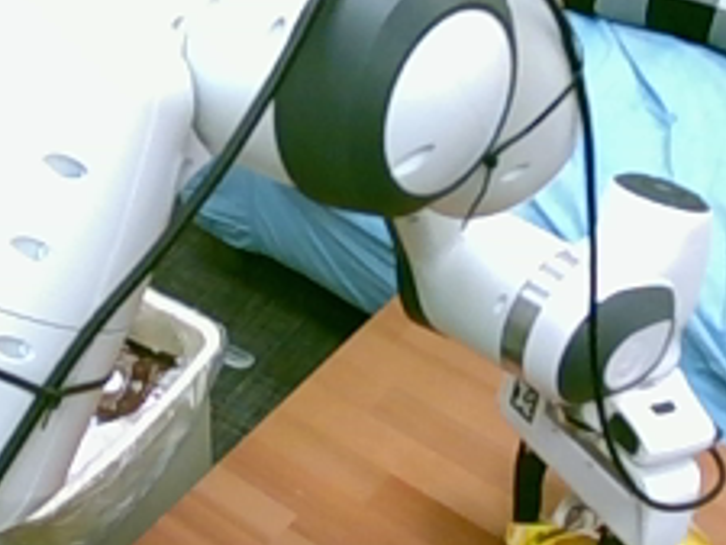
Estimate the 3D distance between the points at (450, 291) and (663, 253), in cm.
13.9
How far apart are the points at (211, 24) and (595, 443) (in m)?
0.576
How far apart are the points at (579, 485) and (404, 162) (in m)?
0.576
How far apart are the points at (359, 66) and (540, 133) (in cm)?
19.0
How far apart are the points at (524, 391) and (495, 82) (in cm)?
59.2
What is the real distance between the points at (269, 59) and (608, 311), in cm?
40.3
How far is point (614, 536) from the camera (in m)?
0.940
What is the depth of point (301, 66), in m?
0.428
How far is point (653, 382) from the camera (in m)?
0.887
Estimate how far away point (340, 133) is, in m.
0.427
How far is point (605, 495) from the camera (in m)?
0.931
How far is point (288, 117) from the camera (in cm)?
43.6
